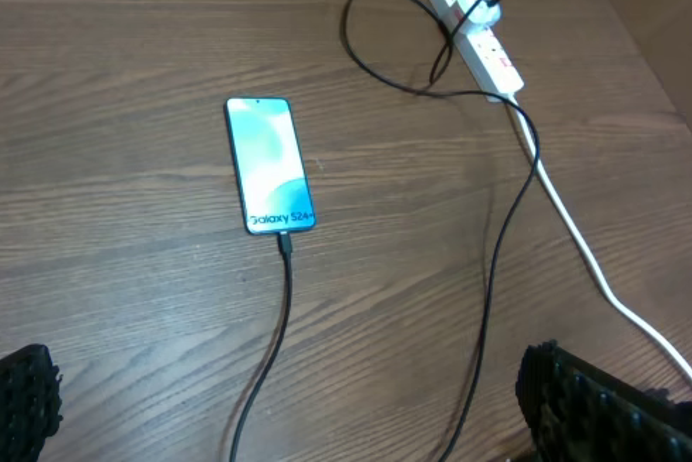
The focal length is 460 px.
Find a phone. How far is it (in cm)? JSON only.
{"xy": [277, 206], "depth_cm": 47.6}
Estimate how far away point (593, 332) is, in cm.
56.3
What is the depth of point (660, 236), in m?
0.675
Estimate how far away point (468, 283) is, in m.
0.528
